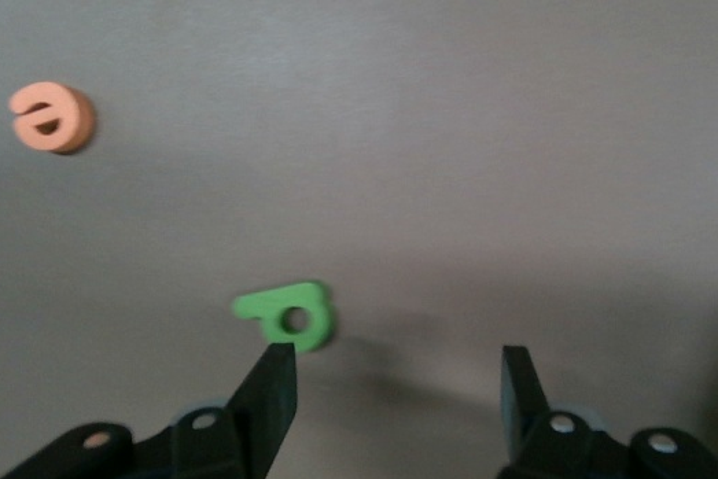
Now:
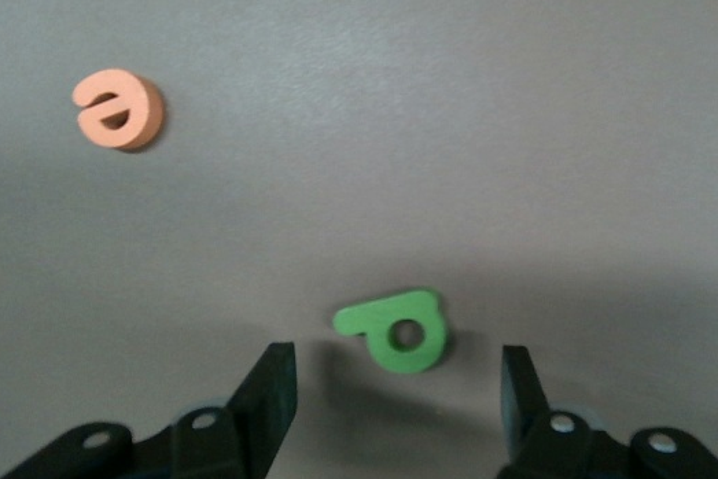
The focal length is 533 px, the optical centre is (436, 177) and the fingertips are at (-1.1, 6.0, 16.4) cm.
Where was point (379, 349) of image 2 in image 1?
[271, 331]
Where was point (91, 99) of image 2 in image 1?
[26, 108]
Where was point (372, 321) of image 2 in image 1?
[265, 308]
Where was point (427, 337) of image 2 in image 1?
[313, 322]
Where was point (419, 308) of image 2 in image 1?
[306, 297]
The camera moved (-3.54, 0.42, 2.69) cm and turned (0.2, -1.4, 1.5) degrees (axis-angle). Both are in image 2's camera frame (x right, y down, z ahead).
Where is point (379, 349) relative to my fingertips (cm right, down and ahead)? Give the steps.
Match in image 1: (271, 331)
Lens distortion: small
With the camera's turn undone = (271, 331) rotated by (-0.2, 1.4, -1.5) degrees = (289, 336)
Parallax in x = 289 − 379 = -90 px
Pixels from centre = 289 − 436 = -147 px
Depth = (focal length × move right − pixels from centre × move ahead) / parallax = (533 × (-3.54) − (-147) × 2.69) / (-90) = (-1886.82 − (-395.43)) / (-90) = -1491.39 / (-90) = 16.6 cm
Right of the camera = (x − centre x) × depth / focal length = (379 − 436) × 16.6 / 533 = -1.8 cm
Down from the camera = (y − centre y) × depth / focal length = (349 − 177) × 16.6 / 533 = 5.4 cm
Offset = (right, down, depth) − fingertips = (-1.8, 5.4, 16.6) − (-1.1, 6.0, 16.4) = (-0.7, -0.6, 0.2) cm
Would the fingertips close on that exact spot? yes
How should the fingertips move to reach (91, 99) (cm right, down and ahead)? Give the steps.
Match in image 1: (26, 108)
Lens distortion: small
With the camera's turn undone = (26, 108) rotated by (-0.2, 1.4, -1.5) degrees = (45, 122)
Parallax in x = 45 − 91 = -46 px
Pixels from centre = 45 − 436 = -391 px
Depth = (focal length × move right − pixels from centre × move ahead) / parallax = (533 × (-3.54) − (-391) × 2.69) / (-46) = (-1886.82 − (-1051.79)) / (-46) = -835.03 / (-46) = 18.2 cm
Right of the camera ≈ -11.9 cm
Down from the camera ≈ -2.7 cm
Offset = (right, down, depth) − fingertips = (-11.9, -2.7, 18.2) − (-1.1, 6.0, 16.4) = (-10.8, -8.7, 1.8) cm
Would the fingertips close on that exact spot? no
